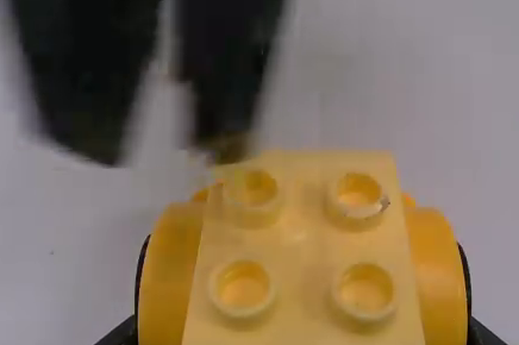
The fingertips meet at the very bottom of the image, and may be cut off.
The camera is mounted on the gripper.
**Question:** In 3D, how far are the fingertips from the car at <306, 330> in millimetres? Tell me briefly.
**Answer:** Close to 34 mm.

